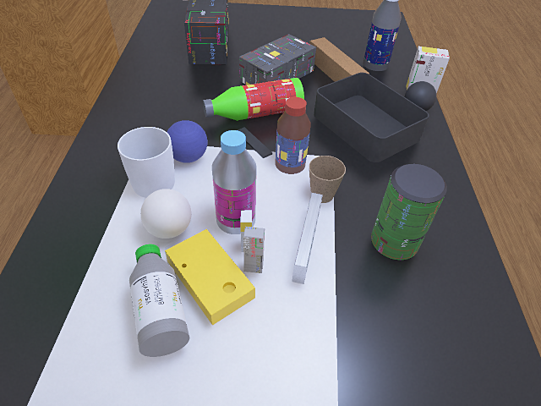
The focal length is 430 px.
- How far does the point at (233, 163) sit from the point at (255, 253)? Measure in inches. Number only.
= 4.4
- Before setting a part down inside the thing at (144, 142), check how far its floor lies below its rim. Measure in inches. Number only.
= 2.8
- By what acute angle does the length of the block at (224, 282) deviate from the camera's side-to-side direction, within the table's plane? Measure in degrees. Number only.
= 53
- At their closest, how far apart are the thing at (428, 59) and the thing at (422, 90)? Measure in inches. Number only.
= 0.8
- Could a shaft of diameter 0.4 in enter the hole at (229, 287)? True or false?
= True.
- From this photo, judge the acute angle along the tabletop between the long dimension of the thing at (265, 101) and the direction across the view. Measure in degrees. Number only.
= 18
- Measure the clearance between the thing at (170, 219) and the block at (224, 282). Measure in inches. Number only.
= 0.6
